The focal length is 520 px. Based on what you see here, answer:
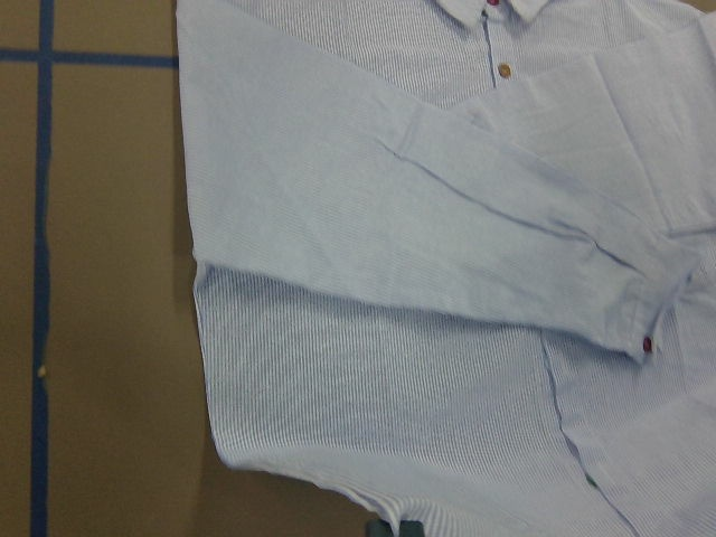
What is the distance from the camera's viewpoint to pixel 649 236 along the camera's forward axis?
0.441 meters

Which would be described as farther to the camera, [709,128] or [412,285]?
[709,128]

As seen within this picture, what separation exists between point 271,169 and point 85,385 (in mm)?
185

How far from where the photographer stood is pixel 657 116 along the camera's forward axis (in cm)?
48.5

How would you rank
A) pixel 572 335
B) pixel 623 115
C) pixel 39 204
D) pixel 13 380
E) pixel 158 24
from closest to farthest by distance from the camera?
pixel 13 380 < pixel 39 204 < pixel 158 24 < pixel 572 335 < pixel 623 115

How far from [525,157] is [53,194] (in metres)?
0.349

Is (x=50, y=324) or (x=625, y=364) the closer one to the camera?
(x=50, y=324)

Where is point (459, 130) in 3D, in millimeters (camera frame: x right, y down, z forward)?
(80, -112, 415)

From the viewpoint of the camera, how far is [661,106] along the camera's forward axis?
488 mm

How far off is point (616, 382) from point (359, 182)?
26.3cm

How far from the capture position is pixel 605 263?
0.429m

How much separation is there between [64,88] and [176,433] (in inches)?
9.64

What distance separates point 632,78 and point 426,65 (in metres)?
0.211

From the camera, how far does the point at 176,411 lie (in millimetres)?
335

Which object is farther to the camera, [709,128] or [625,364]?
[709,128]

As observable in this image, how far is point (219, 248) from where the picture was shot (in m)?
0.344

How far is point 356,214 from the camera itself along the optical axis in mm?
379

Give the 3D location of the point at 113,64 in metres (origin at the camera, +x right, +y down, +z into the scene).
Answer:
(-0.172, -0.146, 0.365)

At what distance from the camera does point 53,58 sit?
357 mm

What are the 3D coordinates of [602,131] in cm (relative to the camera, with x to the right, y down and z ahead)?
(22.0, -12.7, 46.9)

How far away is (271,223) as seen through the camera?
0.359 metres

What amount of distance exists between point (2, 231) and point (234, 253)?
0.477 ft

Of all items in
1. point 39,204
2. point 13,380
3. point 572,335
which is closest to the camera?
point 13,380
